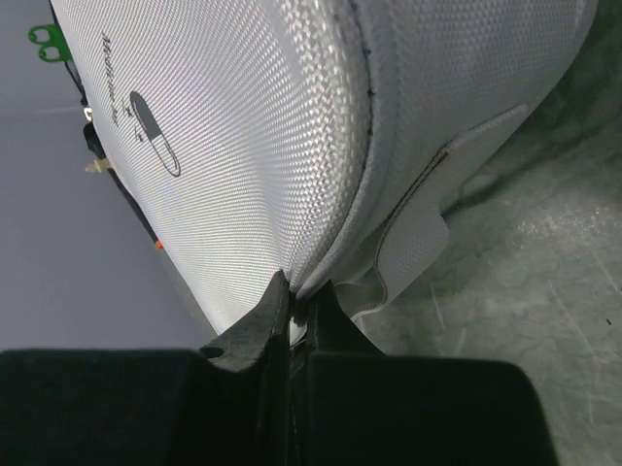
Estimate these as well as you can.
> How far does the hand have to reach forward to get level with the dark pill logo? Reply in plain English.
Around 5.7 centimetres to go.
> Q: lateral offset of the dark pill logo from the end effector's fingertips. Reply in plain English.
Probably 6.7 centimetres left.
